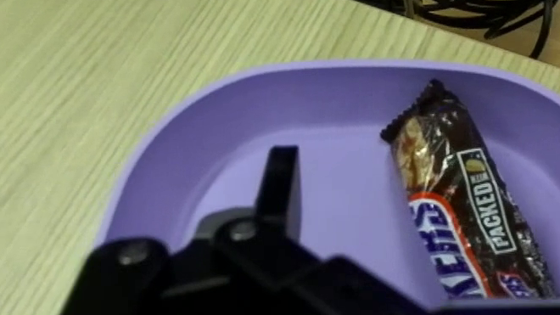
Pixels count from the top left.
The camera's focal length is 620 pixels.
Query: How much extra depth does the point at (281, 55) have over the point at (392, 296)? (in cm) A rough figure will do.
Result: 19 cm
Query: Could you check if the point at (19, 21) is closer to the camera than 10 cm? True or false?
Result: false
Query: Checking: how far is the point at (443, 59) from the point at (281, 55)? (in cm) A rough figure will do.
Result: 7 cm
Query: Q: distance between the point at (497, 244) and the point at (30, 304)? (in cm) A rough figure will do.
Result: 17 cm
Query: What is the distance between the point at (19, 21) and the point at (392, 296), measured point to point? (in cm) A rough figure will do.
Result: 28 cm
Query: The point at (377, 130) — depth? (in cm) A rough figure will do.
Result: 25 cm
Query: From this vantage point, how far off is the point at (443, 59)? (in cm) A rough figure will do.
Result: 26 cm
